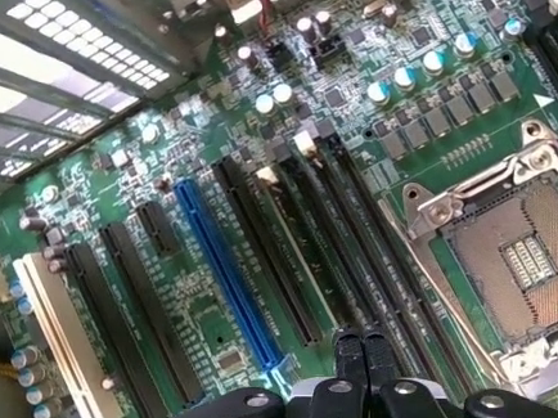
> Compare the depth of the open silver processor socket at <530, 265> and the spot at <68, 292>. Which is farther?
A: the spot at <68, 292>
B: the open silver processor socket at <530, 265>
A: the spot at <68, 292>
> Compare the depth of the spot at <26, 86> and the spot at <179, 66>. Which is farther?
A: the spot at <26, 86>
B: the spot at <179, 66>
B: the spot at <179, 66>
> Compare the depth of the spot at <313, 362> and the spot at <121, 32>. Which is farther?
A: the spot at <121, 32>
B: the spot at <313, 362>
B: the spot at <313, 362>
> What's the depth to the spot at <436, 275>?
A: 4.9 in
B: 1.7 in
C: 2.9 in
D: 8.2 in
D: 8.2 in
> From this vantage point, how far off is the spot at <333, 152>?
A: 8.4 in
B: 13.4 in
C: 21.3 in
A: 8.4 in
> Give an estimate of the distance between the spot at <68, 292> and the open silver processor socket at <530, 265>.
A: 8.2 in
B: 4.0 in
A: 8.2 in
